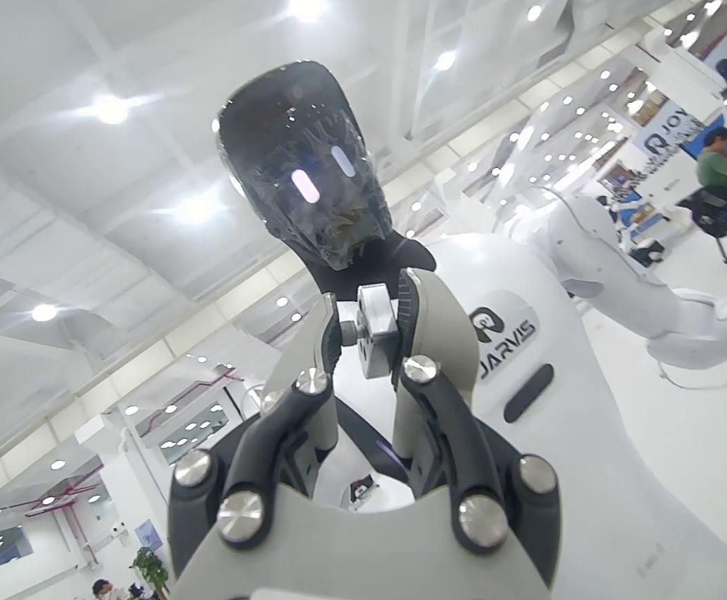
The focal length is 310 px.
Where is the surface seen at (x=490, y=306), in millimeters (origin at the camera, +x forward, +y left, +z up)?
(329, -139, -6)

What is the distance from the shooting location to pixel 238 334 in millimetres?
4118

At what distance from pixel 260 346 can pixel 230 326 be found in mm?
847

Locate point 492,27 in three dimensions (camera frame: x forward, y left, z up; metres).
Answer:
(3.223, -1.440, 3.033)

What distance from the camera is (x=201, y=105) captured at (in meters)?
2.394

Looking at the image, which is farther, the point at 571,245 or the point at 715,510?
the point at 715,510

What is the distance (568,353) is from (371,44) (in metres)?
3.401

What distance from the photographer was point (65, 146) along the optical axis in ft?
7.082

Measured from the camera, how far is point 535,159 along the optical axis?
4983 mm

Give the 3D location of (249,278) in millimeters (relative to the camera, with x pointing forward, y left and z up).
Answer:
(3922, 1434, 289)

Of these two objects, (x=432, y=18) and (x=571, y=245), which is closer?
(x=571, y=245)

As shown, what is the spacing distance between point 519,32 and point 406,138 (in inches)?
69.22

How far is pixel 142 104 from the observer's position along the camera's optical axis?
2.202m

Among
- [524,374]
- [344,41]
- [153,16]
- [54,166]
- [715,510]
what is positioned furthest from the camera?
[344,41]

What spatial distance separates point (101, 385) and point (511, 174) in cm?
647.7

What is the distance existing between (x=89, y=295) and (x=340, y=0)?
11.302 ft

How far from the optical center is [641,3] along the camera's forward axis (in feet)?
12.511

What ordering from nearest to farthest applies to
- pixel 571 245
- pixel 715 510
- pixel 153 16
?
pixel 571 245 → pixel 715 510 → pixel 153 16

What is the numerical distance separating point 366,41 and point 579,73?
10.461 ft

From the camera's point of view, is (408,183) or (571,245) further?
(408,183)

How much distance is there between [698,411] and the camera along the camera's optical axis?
1.471 meters

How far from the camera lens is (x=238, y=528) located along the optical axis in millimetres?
56

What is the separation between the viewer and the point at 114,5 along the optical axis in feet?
5.804
